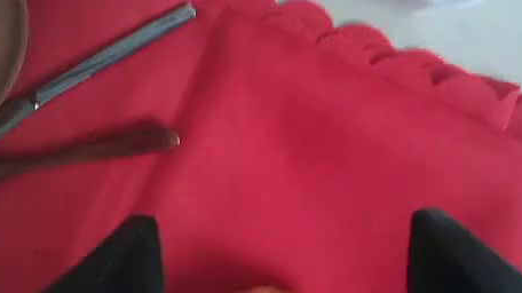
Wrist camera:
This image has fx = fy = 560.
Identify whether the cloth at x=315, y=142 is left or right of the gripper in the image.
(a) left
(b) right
(b) right
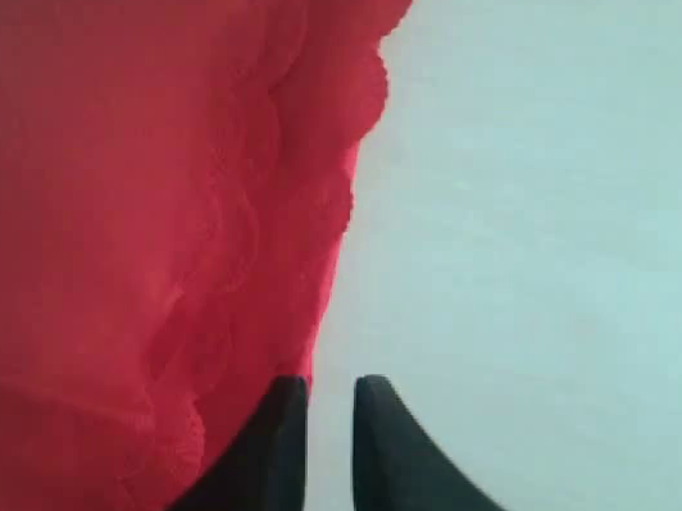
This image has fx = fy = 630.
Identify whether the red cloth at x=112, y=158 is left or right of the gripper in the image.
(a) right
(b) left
(b) left
